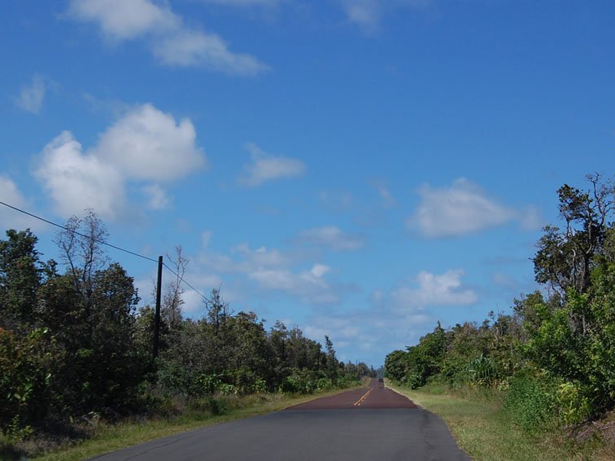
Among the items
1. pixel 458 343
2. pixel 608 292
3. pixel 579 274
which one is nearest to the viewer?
pixel 608 292

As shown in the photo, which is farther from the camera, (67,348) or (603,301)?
(67,348)

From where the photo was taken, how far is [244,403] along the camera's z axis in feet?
121

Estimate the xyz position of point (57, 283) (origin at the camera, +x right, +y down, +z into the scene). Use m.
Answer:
(-8.34, 1.76, 21.23)

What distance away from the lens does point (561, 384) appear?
1520 centimetres

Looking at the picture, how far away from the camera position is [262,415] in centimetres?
2890

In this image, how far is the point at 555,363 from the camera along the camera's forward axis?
14733 mm

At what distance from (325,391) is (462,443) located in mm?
54671

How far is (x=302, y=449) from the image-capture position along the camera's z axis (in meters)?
15.0

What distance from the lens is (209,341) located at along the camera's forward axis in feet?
137

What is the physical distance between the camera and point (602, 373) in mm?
13558

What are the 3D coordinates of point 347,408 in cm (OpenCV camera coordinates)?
(216, 948, 3359)

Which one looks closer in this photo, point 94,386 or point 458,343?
point 94,386

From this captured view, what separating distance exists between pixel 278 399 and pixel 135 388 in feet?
72.7

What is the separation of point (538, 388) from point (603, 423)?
10.5ft

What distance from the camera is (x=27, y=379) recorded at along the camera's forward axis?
1579 centimetres

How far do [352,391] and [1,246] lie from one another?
6095cm

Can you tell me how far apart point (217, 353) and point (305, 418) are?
17.7 m

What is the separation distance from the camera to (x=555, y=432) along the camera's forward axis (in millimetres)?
15609

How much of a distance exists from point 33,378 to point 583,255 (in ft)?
74.6

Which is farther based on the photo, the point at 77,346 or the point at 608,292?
the point at 77,346

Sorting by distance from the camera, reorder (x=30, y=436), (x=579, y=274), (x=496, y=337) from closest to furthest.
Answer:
(x=30, y=436) → (x=579, y=274) → (x=496, y=337)

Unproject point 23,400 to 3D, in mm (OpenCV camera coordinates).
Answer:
(-6886, 4133, 15426)
